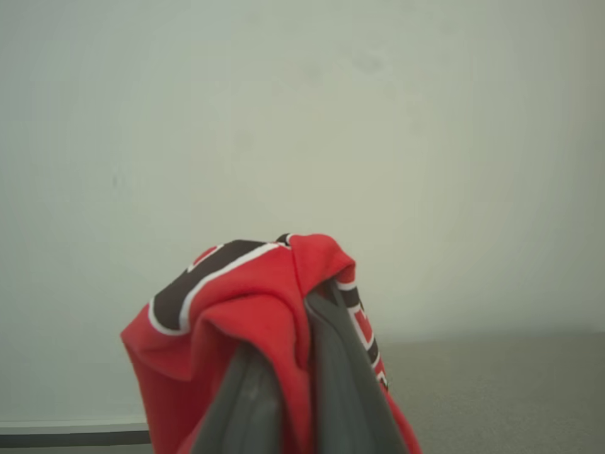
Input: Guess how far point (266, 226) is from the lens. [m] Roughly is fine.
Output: 0.58 metres
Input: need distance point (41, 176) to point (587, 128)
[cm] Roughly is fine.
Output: 104 centimetres
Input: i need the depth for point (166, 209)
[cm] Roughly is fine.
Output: 55 centimetres
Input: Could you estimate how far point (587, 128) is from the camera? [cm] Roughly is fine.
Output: 60 centimetres
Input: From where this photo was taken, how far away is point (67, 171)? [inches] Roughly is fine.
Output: 20 inches
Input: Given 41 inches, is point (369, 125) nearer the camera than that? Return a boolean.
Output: true
